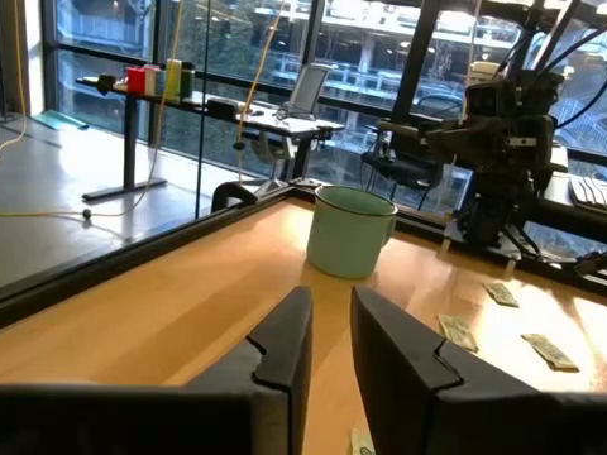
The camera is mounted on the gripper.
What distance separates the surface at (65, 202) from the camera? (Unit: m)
Approximately 2.661 meters
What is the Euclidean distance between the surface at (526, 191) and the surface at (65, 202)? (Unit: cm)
Approximately 279.7 centimeters
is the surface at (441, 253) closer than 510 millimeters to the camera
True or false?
False
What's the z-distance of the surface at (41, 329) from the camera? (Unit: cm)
Approximately 33.9 centimeters
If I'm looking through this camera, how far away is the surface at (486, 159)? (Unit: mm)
Approximately 538 millimeters
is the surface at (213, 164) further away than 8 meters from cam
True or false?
False
